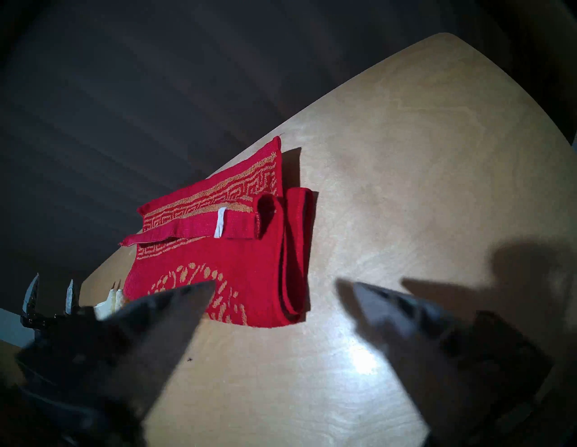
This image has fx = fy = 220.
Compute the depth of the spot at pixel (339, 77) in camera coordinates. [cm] 76.4 cm.
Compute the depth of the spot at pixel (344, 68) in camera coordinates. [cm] 73.1 cm.
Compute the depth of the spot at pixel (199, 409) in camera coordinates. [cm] 22.6 cm.
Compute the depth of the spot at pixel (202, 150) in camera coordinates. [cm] 97.2 cm.
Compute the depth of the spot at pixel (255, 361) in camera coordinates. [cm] 21.1 cm.
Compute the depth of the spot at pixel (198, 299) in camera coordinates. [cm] 9.6 cm.
